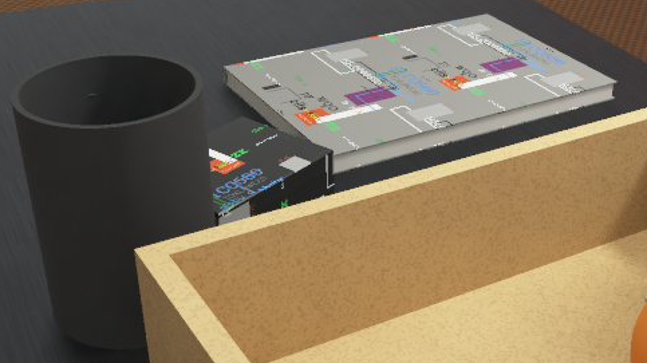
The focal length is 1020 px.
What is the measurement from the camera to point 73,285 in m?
0.471

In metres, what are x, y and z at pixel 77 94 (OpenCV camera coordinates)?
(-0.116, -0.041, 0.497)

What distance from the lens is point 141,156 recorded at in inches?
17.21

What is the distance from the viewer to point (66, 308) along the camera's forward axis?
48.2 centimetres

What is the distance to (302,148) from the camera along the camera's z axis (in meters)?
0.595

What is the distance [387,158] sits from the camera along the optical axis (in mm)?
642

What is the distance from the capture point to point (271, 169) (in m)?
0.573

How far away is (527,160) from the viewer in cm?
48.9

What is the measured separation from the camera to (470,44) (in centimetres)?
77.6

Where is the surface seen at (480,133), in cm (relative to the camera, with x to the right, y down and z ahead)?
(10.4, -3.2, 67.2)

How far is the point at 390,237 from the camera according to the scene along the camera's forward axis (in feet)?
1.535
